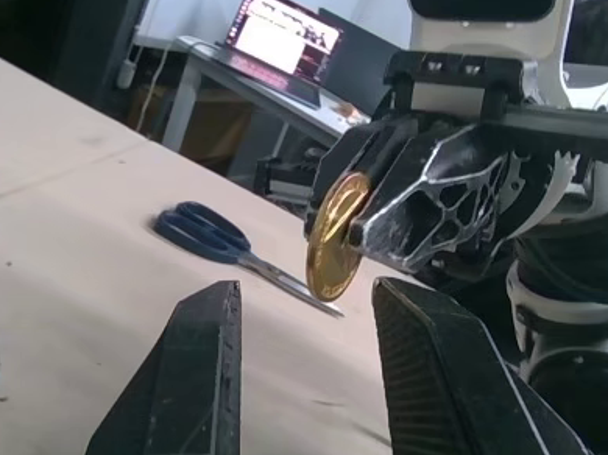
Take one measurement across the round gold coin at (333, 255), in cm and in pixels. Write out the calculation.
True size ≈ 2.3 cm
Opposite edges: (327, 301), (344, 176)
Size in pixels = √((344 − 327)² + (301 − 176)²) = 126 px
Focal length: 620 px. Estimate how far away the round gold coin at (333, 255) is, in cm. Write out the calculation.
Depth = focal length × true size / size in pixels = 620 × 2.3 / 126 = 11.3 cm
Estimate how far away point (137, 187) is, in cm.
56.1
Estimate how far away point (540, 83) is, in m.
0.177
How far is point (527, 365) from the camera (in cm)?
33.2
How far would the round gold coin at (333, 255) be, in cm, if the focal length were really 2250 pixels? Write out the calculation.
Depth = focal length × true size / size in pixels = 2250 × 2.3 / 126 = 41.1 cm
